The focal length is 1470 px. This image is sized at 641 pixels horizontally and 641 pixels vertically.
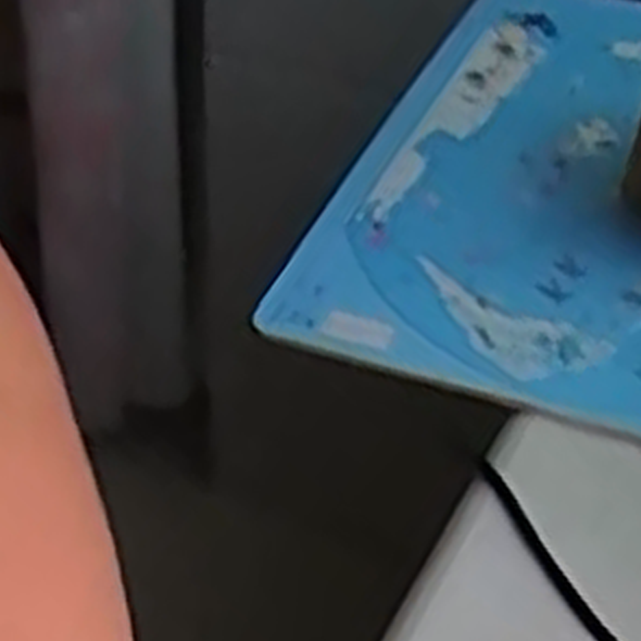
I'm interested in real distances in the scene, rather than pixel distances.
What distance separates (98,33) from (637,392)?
92.1cm

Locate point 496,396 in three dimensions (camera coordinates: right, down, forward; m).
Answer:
(0.071, 0.031, 0.594)

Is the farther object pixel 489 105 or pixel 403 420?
pixel 403 420

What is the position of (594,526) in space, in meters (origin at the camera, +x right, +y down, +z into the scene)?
(0.101, 0.076, 0.535)

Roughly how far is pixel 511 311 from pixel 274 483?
3.023 feet

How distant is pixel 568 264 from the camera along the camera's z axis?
26.32 inches

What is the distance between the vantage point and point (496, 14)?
851 millimetres

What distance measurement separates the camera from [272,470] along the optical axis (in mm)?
1528

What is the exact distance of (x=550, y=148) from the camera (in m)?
0.749

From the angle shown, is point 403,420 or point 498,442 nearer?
point 498,442

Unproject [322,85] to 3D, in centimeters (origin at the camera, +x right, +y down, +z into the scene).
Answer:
(0.2, -22.0, 139.2)

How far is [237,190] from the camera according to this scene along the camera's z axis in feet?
4.877

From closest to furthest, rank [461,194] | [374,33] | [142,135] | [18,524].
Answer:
[18,524] < [461,194] < [374,33] < [142,135]

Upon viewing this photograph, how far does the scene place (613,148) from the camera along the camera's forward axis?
0.739 meters

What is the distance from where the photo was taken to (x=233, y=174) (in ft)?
4.869

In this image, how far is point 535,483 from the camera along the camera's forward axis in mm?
552

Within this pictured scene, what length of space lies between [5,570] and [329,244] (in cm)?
35.6

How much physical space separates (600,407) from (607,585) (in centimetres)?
9.8

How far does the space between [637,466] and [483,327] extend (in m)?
0.098

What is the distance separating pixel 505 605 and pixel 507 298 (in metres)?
0.170

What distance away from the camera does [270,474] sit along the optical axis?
1.528m

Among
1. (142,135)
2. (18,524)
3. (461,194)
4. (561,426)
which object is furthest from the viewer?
(142,135)

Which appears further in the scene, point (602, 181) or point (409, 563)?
point (409, 563)
